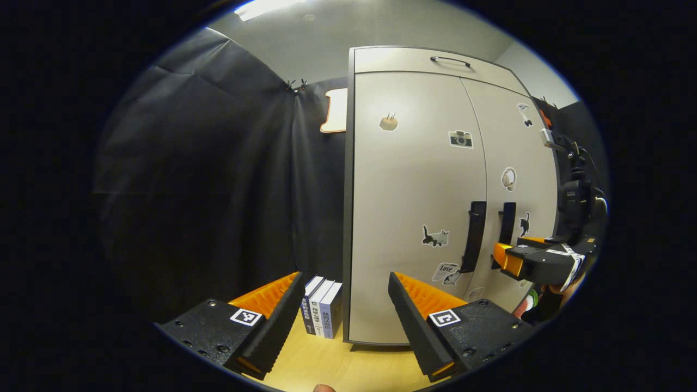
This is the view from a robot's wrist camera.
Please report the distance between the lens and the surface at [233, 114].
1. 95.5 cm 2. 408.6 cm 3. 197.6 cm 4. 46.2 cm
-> 4
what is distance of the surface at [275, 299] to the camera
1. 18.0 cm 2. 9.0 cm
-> 2
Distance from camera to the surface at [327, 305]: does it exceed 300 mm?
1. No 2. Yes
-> 2
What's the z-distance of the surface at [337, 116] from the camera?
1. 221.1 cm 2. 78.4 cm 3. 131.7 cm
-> 2
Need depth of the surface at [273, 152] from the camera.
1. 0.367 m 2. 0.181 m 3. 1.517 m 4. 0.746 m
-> 4
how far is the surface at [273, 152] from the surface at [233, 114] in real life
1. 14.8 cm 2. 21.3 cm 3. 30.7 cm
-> 3
